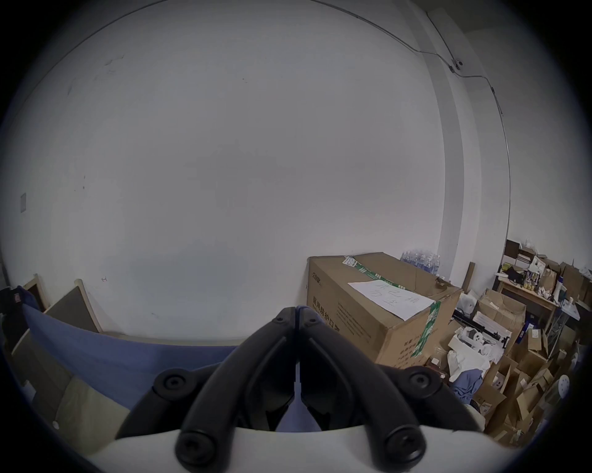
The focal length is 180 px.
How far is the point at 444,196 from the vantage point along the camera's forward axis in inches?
49.94

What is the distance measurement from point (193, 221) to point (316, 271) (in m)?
0.64

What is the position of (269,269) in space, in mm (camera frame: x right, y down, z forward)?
(-137, 167, 890)

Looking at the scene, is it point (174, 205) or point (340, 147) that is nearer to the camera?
point (174, 205)

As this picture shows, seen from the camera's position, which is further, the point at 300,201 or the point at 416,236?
the point at 416,236

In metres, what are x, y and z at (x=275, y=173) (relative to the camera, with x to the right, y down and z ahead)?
(-0.096, -0.298, 0.789)

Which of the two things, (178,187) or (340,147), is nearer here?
(178,187)

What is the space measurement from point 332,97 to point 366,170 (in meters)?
0.47

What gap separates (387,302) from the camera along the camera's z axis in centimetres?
51.6

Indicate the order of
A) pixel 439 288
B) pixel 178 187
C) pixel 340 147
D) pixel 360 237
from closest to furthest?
pixel 439 288, pixel 178 187, pixel 340 147, pixel 360 237

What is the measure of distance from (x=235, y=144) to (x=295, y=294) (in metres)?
0.85

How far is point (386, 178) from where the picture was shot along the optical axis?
0.97m

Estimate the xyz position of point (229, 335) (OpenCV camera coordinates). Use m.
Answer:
(-0.392, 0.583, 0.891)

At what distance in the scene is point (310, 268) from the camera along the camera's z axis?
0.95 metres

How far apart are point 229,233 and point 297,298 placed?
525 mm

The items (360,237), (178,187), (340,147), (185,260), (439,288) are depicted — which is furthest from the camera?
(360,237)

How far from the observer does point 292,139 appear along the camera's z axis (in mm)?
770

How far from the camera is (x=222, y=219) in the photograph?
76.8cm

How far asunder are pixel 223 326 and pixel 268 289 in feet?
1.17

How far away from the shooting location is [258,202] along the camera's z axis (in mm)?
799

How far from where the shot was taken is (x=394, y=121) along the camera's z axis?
910mm

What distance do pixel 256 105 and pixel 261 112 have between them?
4.7 centimetres

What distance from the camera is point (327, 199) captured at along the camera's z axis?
88.6 centimetres
